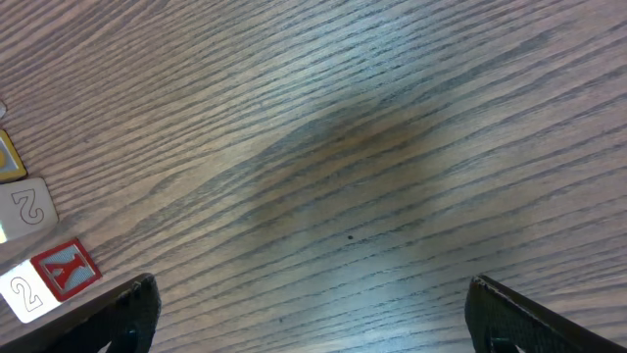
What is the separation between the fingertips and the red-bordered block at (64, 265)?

around 16.7 centimetres

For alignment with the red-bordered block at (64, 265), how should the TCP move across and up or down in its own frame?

left: 14.2 centimetres and down: 5.1 centimetres

